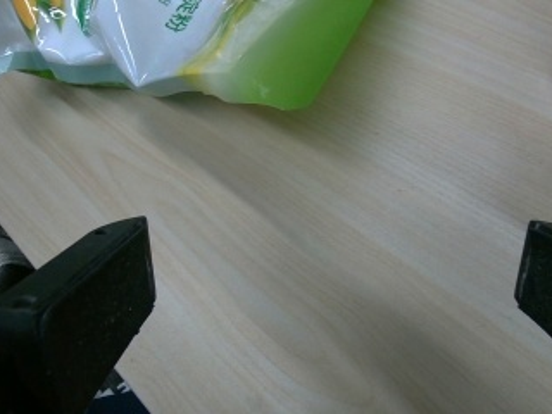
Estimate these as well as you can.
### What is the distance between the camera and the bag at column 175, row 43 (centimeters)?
around 17.1cm

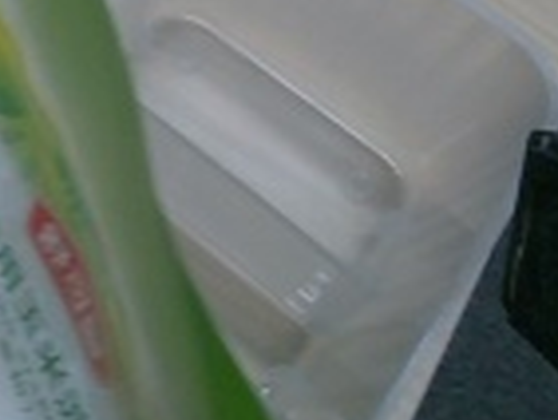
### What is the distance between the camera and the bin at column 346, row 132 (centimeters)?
around 37.0cm

